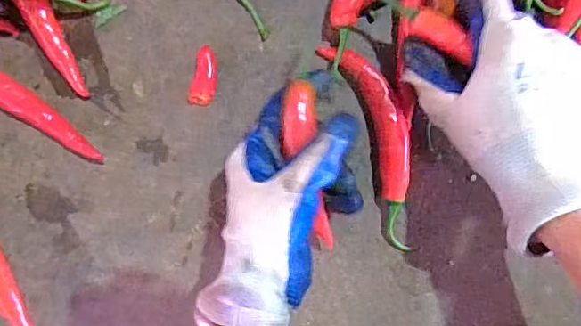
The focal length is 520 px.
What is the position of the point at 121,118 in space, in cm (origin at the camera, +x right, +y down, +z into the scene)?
(-12.7, -3.4, 39.1)

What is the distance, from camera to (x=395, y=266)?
391 millimetres

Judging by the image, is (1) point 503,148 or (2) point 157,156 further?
(2) point 157,156

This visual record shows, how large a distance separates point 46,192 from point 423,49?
298mm

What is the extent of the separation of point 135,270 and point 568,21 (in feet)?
1.153

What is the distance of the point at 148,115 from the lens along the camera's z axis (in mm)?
390

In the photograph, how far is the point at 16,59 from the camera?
40.3cm

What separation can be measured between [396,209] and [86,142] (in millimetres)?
235

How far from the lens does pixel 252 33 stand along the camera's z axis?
1.231 feet

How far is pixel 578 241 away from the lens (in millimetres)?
261

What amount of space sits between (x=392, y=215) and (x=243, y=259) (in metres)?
0.130

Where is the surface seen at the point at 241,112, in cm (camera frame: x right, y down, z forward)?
(-3.6, -3.7, 38.2)

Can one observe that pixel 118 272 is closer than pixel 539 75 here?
No

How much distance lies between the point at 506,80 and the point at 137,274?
0.296m

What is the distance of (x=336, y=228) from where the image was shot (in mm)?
390

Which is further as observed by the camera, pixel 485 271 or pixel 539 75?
pixel 485 271

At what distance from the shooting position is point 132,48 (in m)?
0.385

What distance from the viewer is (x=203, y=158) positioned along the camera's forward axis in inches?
15.35

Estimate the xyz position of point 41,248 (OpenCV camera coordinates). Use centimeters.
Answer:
(-19.5, 6.7, 40.8)

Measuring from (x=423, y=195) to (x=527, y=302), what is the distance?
0.110 meters

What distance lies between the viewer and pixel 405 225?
386mm
